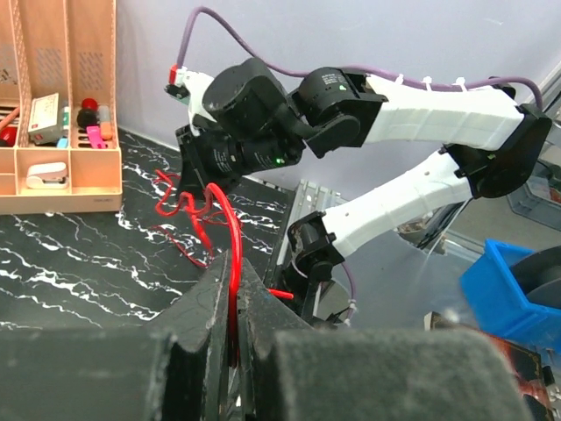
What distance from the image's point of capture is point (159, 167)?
769 millimetres

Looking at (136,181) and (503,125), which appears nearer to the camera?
(503,125)

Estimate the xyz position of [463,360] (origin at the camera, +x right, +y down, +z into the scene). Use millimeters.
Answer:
(15, 13, 34)

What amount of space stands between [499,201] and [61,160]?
288.5 centimetres

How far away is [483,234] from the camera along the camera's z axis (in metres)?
2.410

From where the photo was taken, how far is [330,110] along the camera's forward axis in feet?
1.226

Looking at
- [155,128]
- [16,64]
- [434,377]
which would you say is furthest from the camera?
[155,128]

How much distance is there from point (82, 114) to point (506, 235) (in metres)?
2.535

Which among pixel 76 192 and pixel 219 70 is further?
pixel 219 70

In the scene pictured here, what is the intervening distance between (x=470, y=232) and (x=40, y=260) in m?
2.365

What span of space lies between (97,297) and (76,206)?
177mm

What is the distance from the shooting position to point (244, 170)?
44.4 cm

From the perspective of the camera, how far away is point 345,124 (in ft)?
1.250

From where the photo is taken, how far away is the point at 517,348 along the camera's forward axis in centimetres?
72.8

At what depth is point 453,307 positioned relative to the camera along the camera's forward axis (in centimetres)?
77.6

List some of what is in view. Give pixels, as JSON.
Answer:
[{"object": "red wire", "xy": [232, 228]}]

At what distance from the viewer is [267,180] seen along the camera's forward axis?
0.886m

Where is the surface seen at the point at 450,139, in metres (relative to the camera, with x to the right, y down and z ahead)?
(0.195, -0.082, 0.461)
